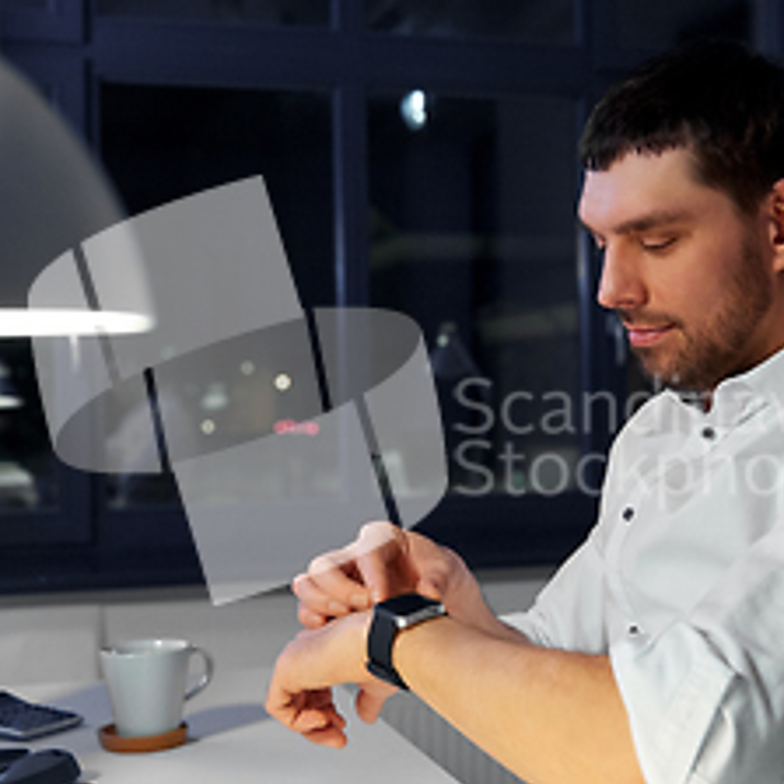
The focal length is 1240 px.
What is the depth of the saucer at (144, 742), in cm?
138.0
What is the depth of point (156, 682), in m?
1.391
